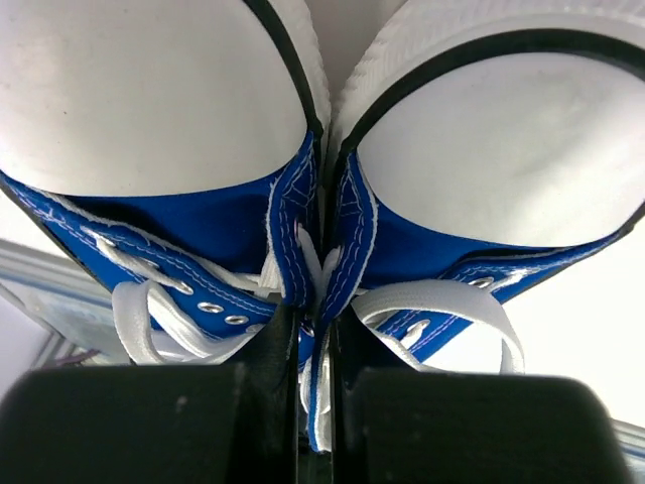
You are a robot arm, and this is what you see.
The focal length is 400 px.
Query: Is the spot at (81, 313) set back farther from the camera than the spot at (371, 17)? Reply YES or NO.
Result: YES.
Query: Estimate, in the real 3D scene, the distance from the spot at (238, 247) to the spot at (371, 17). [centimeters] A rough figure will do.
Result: 8
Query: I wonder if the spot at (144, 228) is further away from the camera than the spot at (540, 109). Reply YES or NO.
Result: YES.
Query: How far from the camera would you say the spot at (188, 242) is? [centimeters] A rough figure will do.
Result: 12
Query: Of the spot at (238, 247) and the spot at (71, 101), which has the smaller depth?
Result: spot at (71, 101)
